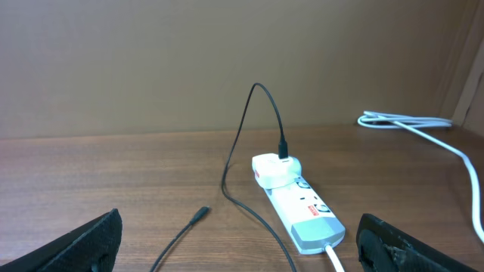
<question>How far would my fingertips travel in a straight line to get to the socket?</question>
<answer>Around 9.9 in.</answer>
